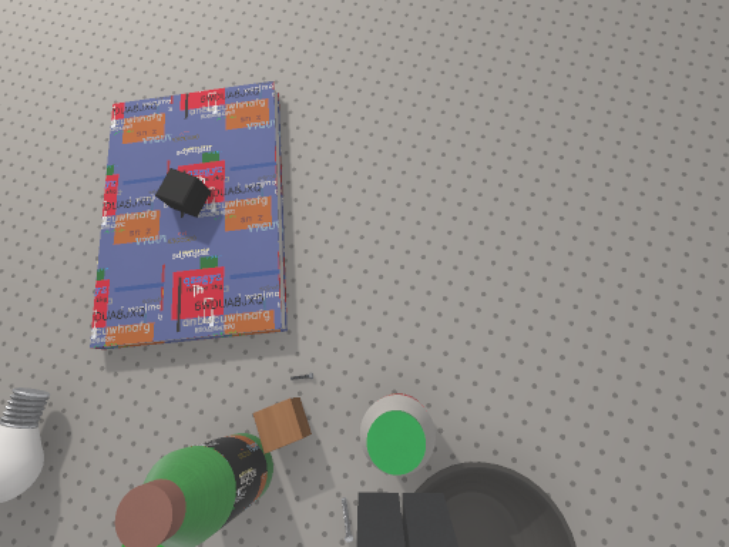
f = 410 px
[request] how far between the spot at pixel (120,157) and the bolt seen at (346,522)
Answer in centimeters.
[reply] 37.7 centimetres
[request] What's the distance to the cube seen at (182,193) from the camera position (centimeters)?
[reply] 34.3 centimetres
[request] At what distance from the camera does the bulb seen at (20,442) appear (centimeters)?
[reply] 31.2 centimetres
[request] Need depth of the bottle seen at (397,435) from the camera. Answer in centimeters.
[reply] 20.9 centimetres
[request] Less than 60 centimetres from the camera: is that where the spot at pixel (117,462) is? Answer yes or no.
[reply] yes
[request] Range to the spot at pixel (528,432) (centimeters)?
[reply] 31.2 centimetres
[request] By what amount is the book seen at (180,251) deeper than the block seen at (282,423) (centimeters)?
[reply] 5.8 centimetres
